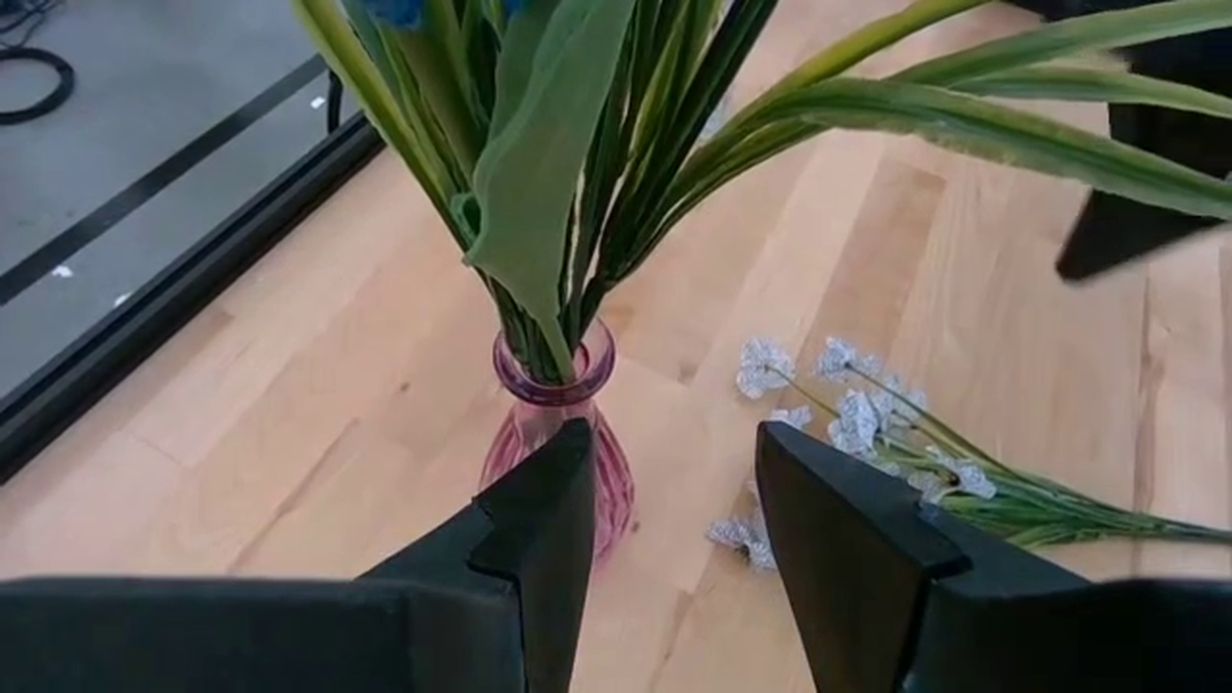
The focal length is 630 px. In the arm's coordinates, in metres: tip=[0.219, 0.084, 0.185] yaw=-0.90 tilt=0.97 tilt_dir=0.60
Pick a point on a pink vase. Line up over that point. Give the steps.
Pink vase: at (549, 405)
Going straight down, the gripper lands at: (603, 655)
Error right in the image ≈ -0.025 m
Error up in the image ≈ 0.041 m
Image right, in the arm's axes = (cos(yaw), sin(yaw)) = (cos(-0.90), sin(-0.90)) = (0.622, -0.783)
Image up, in the arm's axes = (-sin(yaw), cos(yaw)) = (0.783, 0.622)
Move = error right × image right + error up × image up = -0.025 × (0.622, -0.783) + 0.041 × (0.783, 0.622) = (0.017, 0.045) m
Goal = tip + move = (0.219, 0.084) + (0.017, 0.045) = (0.236, 0.129) m
Distance to move = √(0.017² + 0.045²) = 0.048 m
Already lined up (within 0.02 m)? 0.048 ≥ 0.02, so no
